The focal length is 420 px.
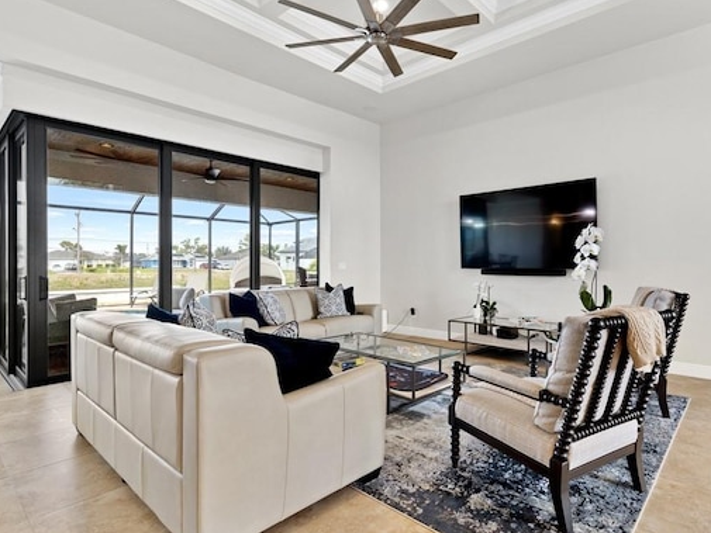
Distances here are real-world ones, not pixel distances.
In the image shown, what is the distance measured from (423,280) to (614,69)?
3.62 metres

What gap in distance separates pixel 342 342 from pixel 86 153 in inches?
133

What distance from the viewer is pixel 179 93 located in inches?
194

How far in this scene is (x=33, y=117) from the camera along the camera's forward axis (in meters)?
4.20

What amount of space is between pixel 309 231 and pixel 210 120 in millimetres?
2116

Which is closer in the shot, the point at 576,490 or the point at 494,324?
the point at 576,490

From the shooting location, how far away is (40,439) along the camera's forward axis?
9.74 feet

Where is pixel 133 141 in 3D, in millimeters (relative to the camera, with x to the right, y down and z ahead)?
(-2435, -1382, 4911)

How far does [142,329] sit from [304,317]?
10.7 feet

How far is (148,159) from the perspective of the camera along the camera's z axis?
5112mm

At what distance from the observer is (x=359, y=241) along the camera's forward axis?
6.94m

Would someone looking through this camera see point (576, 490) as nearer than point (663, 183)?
Yes

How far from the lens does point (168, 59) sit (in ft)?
15.8

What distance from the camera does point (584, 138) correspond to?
15.7 ft

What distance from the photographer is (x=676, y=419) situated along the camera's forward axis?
2.96 m

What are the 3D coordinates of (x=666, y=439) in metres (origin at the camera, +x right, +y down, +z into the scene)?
(2.06, 1.15, 2.65)

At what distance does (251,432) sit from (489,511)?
1183 millimetres

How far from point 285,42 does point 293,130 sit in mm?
1482

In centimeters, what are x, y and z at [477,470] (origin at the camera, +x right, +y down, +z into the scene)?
(69, 115, 233)

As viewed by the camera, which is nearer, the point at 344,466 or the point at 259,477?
the point at 259,477

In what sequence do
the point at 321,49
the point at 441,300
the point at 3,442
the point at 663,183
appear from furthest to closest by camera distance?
1. the point at 441,300
2. the point at 321,49
3. the point at 663,183
4. the point at 3,442

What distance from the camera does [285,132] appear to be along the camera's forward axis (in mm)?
5973

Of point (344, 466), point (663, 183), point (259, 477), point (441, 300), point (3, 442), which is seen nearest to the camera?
point (259, 477)
